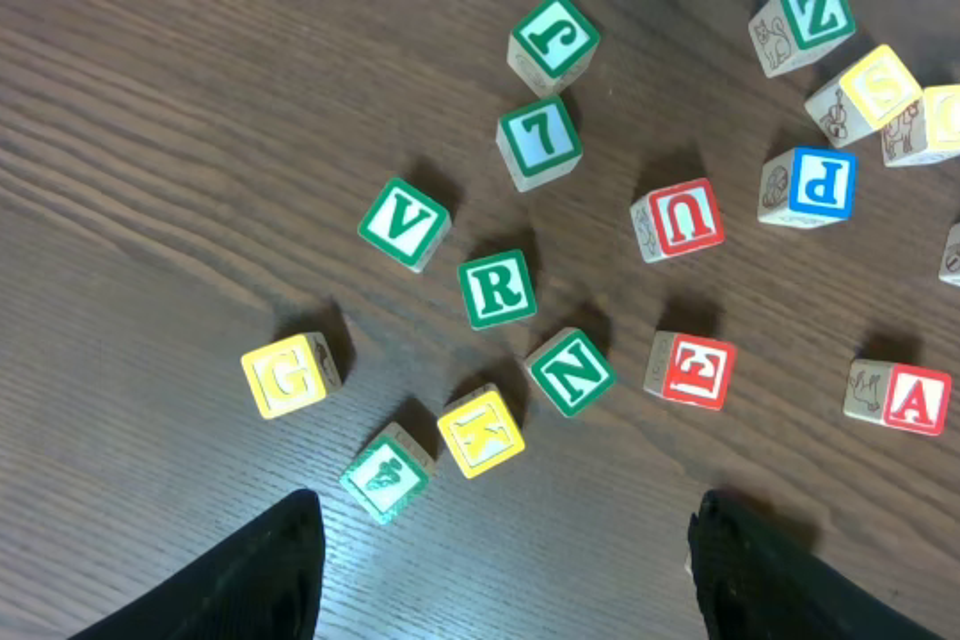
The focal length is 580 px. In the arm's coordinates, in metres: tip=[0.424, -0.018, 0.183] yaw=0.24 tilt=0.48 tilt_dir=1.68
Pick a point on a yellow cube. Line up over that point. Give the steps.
Yellow cube: pixel (477, 425)
Going straight down, the gripper lands at: (474, 404)
Error right in the picture ≈ 0.001 m
Error up in the picture ≈ -0.009 m
Picture right, in the arm's axes = (cos(yaw), sin(yaw)) = (cos(0.24), sin(0.24)) = (0.971, 0.238)
Picture up, in the arm's axes = (-sin(yaw), cos(yaw)) = (-0.238, 0.971)
Move = error right × picture right + error up × picture up = 0.001 × (0.971, 0.238) + (-0.009) × (-0.238, 0.971) = (0.003, -0.009) m
Target = tip + move = (0.424, -0.018) + (0.003, -0.009) = (0.427, -0.027) m
Length of the move = √(0.003² + (-0.009)²) = 0.009 m
Lined up before the move (within 0.02 m)? 0.009 < 0.02, so yes
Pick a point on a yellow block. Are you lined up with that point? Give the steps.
Yellow block: pixel (880, 86)
Going straight down, the gripper lands at: (474, 404)
Error right in the picture ≈ 0.184 m
Error up in the picture ≈ 0.146 m
Picture right, in the arm's axes = (cos(yaw), sin(yaw)) = (cos(0.24), sin(0.24)) = (0.971, 0.238)
Picture up, in the arm's axes = (-sin(yaw), cos(yaw)) = (-0.238, 0.971)
Move = error right × picture right + error up × picture up = 0.184 × (0.971, 0.238) + 0.146 × (-0.238, 0.971) = (0.144, 0.186) m
Target = tip + move = (0.424, -0.018) + (0.144, 0.186) = (0.568, 0.168) m
Length of the move = √(0.144² + 0.186²) = 0.235 m
Lined up (within 0.02 m)? 0.235 ≥ 0.02, so no
